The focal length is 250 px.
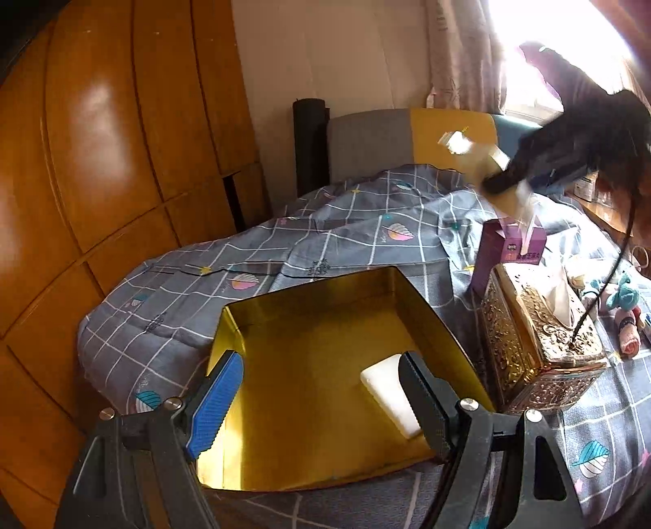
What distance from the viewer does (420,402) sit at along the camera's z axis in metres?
0.08

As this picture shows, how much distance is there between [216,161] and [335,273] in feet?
3.11

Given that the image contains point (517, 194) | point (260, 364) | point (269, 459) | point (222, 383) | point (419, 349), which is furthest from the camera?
point (260, 364)

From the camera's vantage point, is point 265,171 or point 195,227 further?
point 265,171

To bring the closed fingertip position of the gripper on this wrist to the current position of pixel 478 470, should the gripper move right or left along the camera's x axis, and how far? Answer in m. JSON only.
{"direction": "right", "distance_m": 0.042}

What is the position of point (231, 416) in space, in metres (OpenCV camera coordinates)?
(-0.109, 0.164, 0.265)

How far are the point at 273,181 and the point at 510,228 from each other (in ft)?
4.68

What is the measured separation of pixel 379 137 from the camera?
920 millimetres

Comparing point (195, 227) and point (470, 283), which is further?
point (195, 227)

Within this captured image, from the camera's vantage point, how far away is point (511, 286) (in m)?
0.22

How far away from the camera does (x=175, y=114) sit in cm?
73.4

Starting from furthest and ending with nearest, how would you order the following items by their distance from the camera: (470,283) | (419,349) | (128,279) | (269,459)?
(128,279) → (470,283) → (419,349) → (269,459)

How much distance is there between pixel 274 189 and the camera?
148.7 cm

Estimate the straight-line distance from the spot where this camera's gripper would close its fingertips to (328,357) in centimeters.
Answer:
20.4

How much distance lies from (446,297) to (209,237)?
1.02m

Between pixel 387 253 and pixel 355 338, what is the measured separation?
0.24 metres

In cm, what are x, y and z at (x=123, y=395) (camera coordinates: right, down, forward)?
(-33.4, 19.0, 29.5)

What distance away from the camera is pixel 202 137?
0.91 m

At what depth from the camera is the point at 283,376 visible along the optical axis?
1.014 feet

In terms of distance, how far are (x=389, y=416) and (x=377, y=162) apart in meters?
1.00

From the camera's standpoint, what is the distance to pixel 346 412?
25.3 cm

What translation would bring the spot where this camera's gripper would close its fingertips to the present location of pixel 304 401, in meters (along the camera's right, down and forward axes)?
(-0.017, 0.105, 0.144)

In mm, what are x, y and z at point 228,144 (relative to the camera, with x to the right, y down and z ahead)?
(-471, -720, 1088)

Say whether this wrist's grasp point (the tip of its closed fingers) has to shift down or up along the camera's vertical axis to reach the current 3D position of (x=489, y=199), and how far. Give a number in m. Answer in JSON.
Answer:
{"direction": "up", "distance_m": 0.113}

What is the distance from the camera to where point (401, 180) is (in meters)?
0.81

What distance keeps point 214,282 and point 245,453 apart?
39.8cm

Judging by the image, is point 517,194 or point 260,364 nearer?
point 517,194
